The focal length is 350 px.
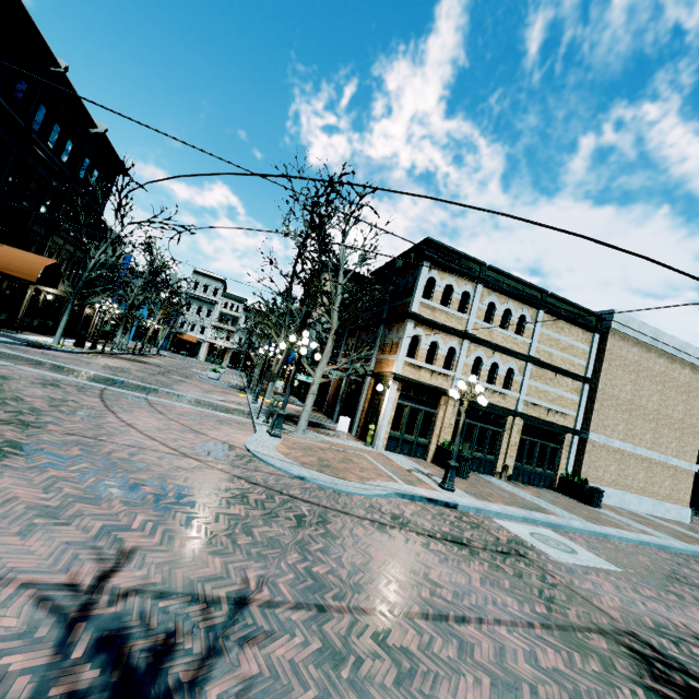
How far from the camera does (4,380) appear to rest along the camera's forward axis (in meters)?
9.49

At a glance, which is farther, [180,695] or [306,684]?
[306,684]

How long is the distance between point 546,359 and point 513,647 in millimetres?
16642

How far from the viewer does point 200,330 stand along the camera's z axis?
5803 cm

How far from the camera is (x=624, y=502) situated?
64.1ft

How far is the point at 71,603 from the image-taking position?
116 inches

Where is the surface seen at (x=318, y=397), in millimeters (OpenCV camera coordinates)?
(-2625, 4006, 29469)

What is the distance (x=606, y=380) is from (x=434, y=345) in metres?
11.0

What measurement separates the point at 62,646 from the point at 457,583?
4732 millimetres

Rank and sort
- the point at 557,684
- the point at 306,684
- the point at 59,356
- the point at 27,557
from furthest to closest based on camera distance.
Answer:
the point at 59,356, the point at 557,684, the point at 27,557, the point at 306,684

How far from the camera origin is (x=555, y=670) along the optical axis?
3.84 meters

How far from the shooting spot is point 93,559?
3.55 meters

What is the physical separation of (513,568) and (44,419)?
9754 mm

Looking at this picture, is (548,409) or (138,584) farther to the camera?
(548,409)

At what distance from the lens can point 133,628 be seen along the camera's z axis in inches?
113

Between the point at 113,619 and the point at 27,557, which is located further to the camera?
the point at 27,557

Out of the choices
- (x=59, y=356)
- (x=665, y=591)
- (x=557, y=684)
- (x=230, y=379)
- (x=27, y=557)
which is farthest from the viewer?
(x=230, y=379)

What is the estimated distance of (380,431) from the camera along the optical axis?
49.4 feet

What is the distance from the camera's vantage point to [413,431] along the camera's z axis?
52.5ft

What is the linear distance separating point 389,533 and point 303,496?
1.87m

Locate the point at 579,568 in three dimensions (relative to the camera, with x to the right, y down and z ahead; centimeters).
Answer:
(491, 468, 746)

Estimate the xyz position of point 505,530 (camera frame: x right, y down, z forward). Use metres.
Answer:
(3.91, 4.54, 8.77)

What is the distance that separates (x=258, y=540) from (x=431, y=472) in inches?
389
